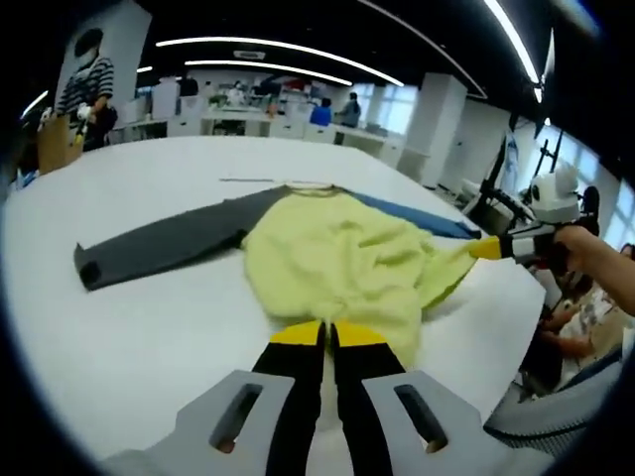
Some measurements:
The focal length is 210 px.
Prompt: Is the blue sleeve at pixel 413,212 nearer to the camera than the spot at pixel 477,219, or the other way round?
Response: The blue sleeve at pixel 413,212 is nearer the lens.

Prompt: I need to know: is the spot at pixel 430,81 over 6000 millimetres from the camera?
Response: no

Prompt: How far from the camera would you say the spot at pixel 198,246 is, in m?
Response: The depth is 0.237 metres.

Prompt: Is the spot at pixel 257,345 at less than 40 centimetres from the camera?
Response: yes

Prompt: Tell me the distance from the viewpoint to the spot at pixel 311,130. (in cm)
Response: Maybe 225.1 centimetres.

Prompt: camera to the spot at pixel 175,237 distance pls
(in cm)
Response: That's 23.8 centimetres.

